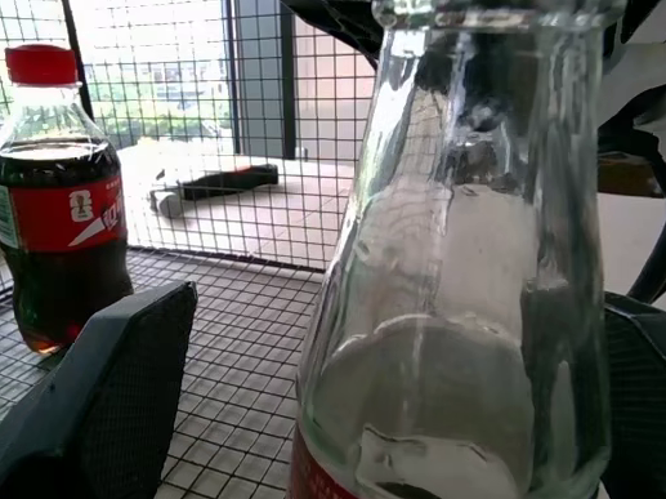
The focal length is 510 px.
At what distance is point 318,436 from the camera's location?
80 mm

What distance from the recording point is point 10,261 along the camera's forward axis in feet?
0.81

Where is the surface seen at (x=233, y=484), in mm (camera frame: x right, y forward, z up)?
(-39, 198, -93)

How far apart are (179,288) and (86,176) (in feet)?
0.58

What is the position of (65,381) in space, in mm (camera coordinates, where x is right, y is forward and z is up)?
(-33, 61, -16)

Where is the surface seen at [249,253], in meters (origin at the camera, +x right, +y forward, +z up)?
(-0.065, 0.395, -0.003)

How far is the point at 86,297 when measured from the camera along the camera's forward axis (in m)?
0.26

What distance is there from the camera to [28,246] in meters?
0.24

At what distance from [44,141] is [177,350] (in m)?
0.20

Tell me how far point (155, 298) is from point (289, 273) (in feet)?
0.92

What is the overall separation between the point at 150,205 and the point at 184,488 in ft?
1.19

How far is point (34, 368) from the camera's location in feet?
0.87

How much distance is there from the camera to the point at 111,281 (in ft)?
0.88

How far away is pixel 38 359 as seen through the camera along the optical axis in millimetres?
271

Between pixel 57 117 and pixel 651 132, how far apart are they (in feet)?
0.87

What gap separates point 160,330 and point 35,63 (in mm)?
220

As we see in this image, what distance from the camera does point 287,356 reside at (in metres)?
0.27

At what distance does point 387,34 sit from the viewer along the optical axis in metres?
0.08
